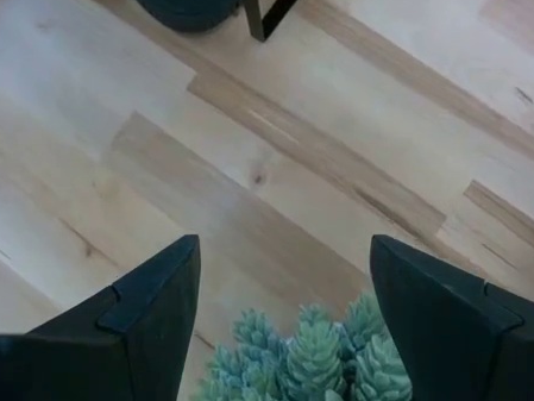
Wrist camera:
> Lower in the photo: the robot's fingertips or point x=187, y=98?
The robot's fingertips
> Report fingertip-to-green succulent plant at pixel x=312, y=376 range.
5.9 centimetres
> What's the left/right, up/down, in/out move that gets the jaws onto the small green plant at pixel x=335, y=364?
Right: 1.7 centimetres / down: 5.5 centimetres / forward: 1.3 centimetres
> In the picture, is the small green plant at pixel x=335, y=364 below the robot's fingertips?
Yes
